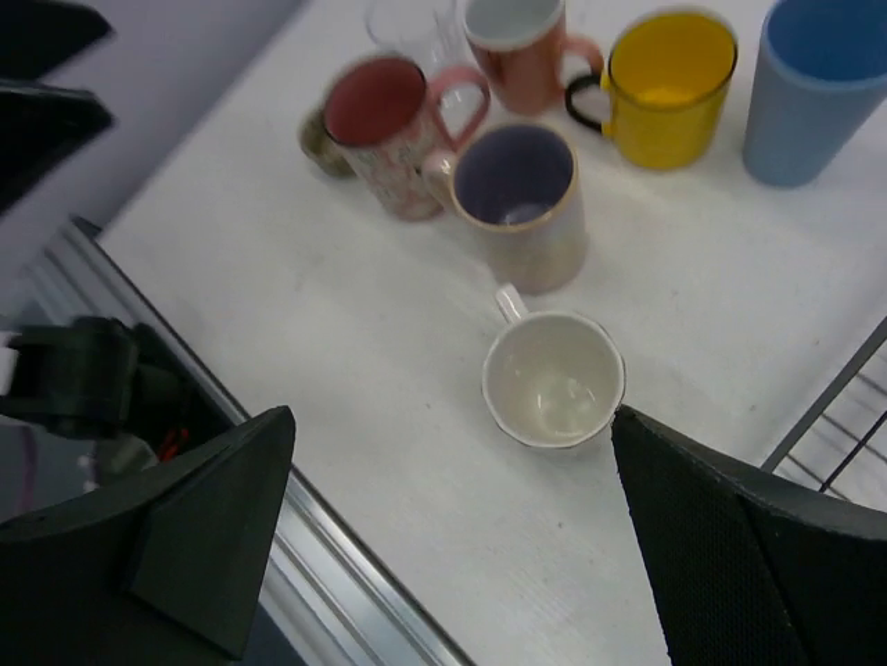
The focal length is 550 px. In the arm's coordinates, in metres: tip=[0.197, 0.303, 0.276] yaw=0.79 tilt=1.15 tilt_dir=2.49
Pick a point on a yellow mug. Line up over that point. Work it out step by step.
Yellow mug: pixel (667, 77)
Going straight down, the gripper lands at: (552, 458)
Error right in the picture: about 0.108 m
Error up in the picture: about 0.301 m
Picture right, in the arm's axes = (cos(yaw), sin(yaw)) = (cos(0.79), sin(0.79)) = (0.704, 0.710)
Picture up, in the arm's axes = (-sin(yaw), cos(yaw)) = (-0.710, 0.704)
Move = error right * picture right + error up * picture up = 0.108 * (0.704, 0.710) + 0.301 * (-0.710, 0.704) = (-0.138, 0.289) m
New position = tip + move = (0.197, 0.303) + (-0.138, 0.289) = (0.059, 0.592) m
Distance to move = sqrt((-0.138)^2 + 0.289^2) = 0.320 m
Already lined up (within 0.02 m)? 0.320 >= 0.02, so no
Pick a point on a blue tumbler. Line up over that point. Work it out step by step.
Blue tumbler: pixel (836, 35)
Going straight down, the gripper lands at: (552, 458)
Error right in the picture: about 0.203 m
Error up in the picture: about 0.264 m
Picture right, in the arm's axes = (cos(yaw), sin(yaw)) = (cos(0.79), sin(0.79)) = (0.704, 0.710)
Picture up, in the arm's axes = (-sin(yaw), cos(yaw)) = (-0.710, 0.704)
Move = error right * picture right + error up * picture up = 0.203 * (0.704, 0.710) + 0.264 * (-0.710, 0.704) = (-0.045, 0.330) m
New position = tip + move = (0.197, 0.303) + (-0.045, 0.330) = (0.152, 0.633) m
Distance to move = sqrt((-0.045)^2 + 0.330^2) = 0.333 m
Already lined up (within 0.02 m)? 0.333 >= 0.02, so no
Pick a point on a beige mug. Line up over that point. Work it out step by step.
Beige mug: pixel (513, 181)
Going straight down, the gripper lands at: (552, 458)
Error right in the picture: about -0.015 m
Error up in the picture: about 0.206 m
Picture right, in the arm's axes = (cos(yaw), sin(yaw)) = (cos(0.79), sin(0.79)) = (0.704, 0.710)
Picture up, in the arm's axes = (-sin(yaw), cos(yaw)) = (-0.710, 0.704)
Move = error right * picture right + error up * picture up = -0.015 * (0.704, 0.710) + 0.206 * (-0.710, 0.704) = (-0.157, 0.134) m
New position = tip + move = (0.197, 0.303) + (-0.157, 0.134) = (0.040, 0.437) m
Distance to move = sqrt((-0.157)^2 + 0.134^2) = 0.206 m
Already lined up (within 0.02 m)? 0.206 >= 0.02, so no
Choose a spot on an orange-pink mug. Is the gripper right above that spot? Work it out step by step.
Orange-pink mug: pixel (519, 40)
Going straight down, the gripper lands at: (552, 458)
Error right in the picture: about -0.003 m
Error up in the picture: about 0.303 m
Picture right, in the arm's axes = (cos(yaw), sin(yaw)) = (cos(0.79), sin(0.79)) = (0.704, 0.710)
Picture up, in the arm's axes = (-sin(yaw), cos(yaw)) = (-0.710, 0.704)
Move = error right * picture right + error up * picture up = -0.003 * (0.704, 0.710) + 0.303 * (-0.710, 0.704) = (-0.217, 0.211) m
New position = tip + move = (0.197, 0.303) + (-0.217, 0.211) = (-0.020, 0.514) m
Distance to move = sqrt((-0.217)^2 + 0.211^2) = 0.303 m
Lined up (within 0.02 m)? 0.303 >= 0.02, so no
